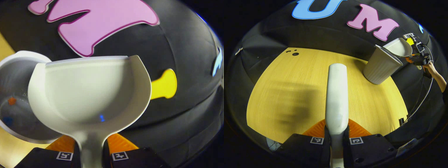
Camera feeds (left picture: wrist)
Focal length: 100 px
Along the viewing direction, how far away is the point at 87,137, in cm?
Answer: Around 9.6 cm.
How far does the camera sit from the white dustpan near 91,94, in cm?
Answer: Around 14.8 cm.
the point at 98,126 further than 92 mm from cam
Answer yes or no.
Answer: Yes.
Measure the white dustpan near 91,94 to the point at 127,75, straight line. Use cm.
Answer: Around 7.4 cm.
